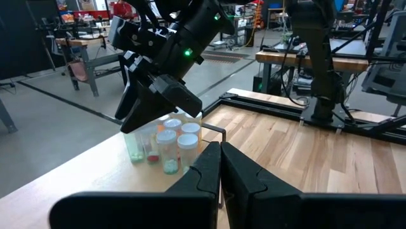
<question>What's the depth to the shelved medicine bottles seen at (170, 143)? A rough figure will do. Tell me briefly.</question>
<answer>It's about 1 foot away.</answer>
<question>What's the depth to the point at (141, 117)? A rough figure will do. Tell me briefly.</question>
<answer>It's about 1 foot away.</answer>
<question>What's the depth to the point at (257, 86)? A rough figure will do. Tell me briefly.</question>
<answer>It's about 7 feet away.</answer>
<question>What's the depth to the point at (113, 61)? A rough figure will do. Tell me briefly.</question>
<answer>It's about 11 feet away.</answer>
